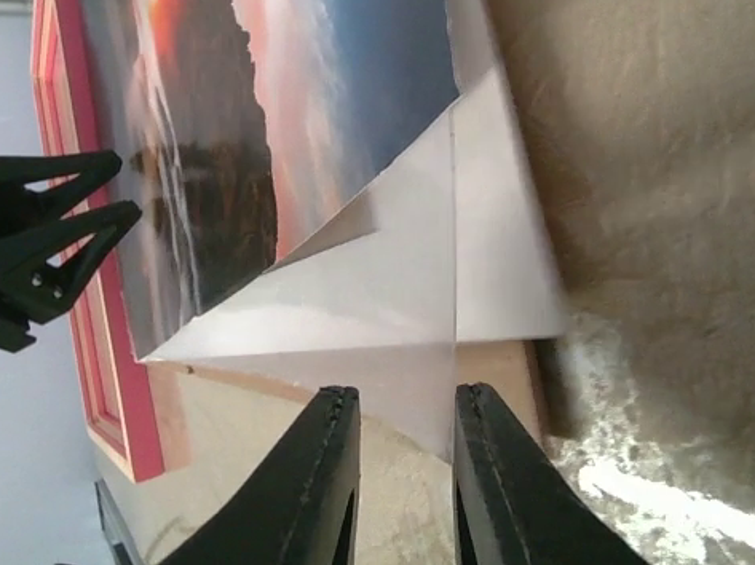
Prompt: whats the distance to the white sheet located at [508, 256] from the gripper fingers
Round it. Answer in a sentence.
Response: Distance from the claw tips to the white sheet located at [508, 256] is estimated at 3 cm.

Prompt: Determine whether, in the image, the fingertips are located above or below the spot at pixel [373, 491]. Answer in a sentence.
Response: In the image, the fingertips are above the spot at pixel [373, 491].

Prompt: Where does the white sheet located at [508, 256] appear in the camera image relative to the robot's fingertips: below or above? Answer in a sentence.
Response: The white sheet located at [508, 256] appears above the robot's fingertips in the camera image.

